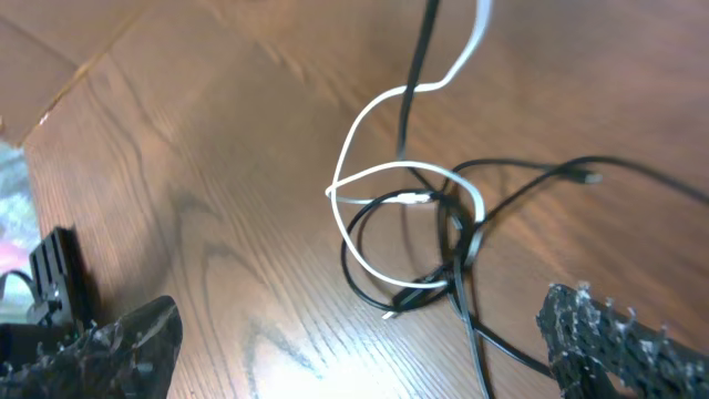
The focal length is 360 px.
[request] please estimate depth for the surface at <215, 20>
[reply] That's 579 mm.
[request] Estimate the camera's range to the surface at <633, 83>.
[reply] 276 mm or so.
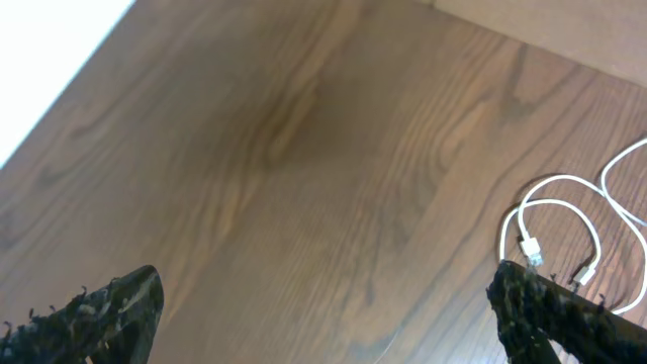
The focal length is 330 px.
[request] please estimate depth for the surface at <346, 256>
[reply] That's 358 mm.
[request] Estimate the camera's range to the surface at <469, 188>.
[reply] 355 mm or so.
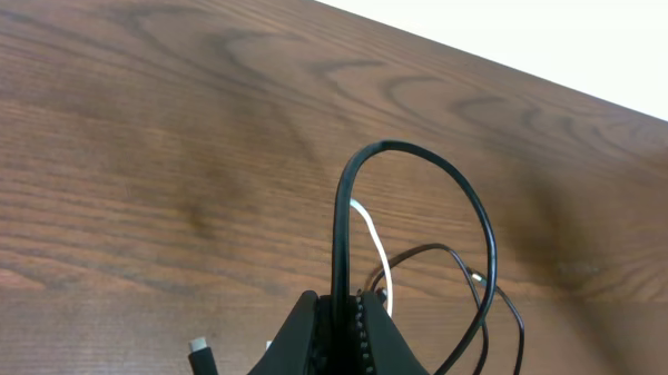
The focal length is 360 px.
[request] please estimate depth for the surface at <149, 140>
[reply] That's 322 mm.
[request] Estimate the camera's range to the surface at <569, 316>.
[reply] 455 mm or so.
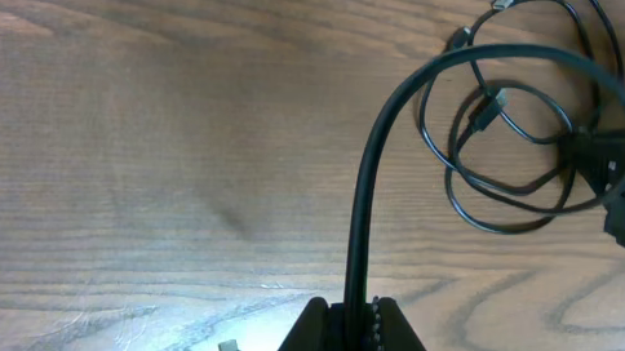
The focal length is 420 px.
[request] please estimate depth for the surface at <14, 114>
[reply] That's 283 mm.
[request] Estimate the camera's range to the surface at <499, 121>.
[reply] 347 mm or so.
